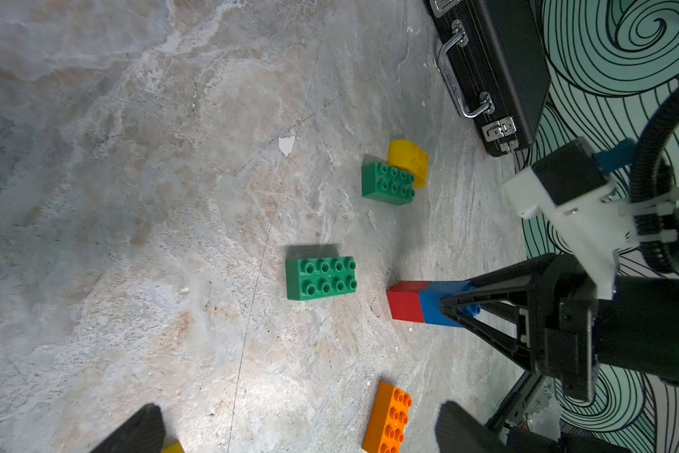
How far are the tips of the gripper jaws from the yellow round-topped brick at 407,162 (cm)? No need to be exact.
30 centimetres
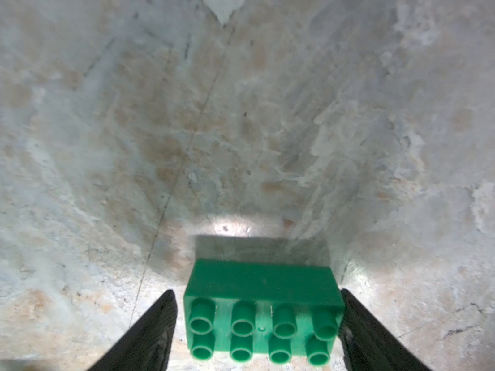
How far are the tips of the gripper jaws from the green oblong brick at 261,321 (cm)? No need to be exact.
1 centimetre
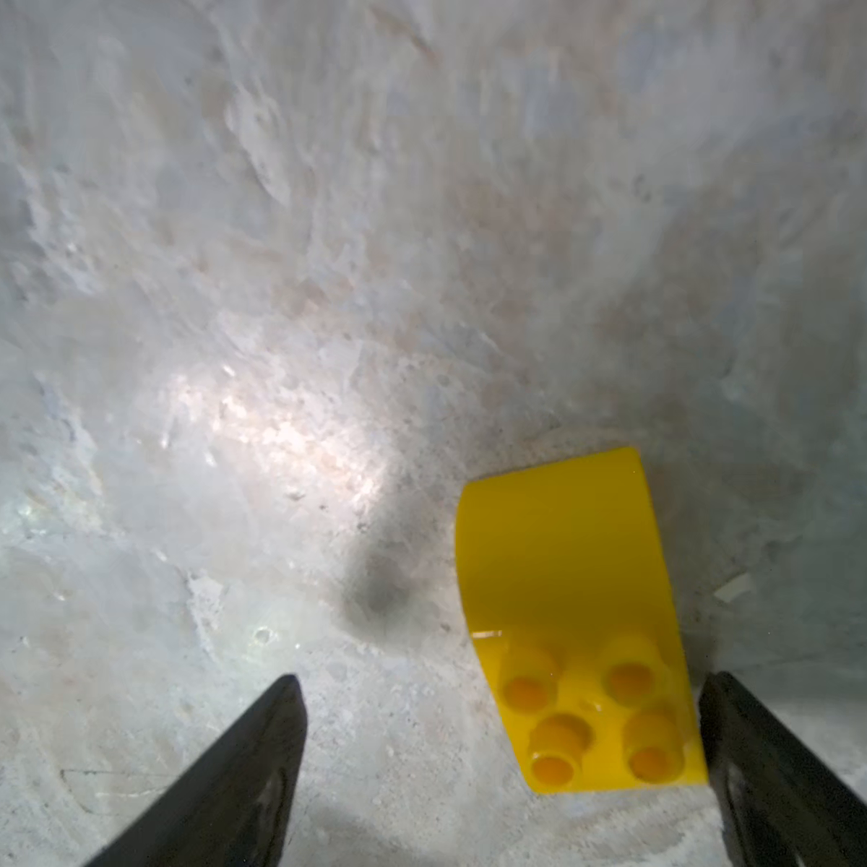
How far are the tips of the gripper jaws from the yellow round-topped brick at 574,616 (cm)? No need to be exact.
3 centimetres
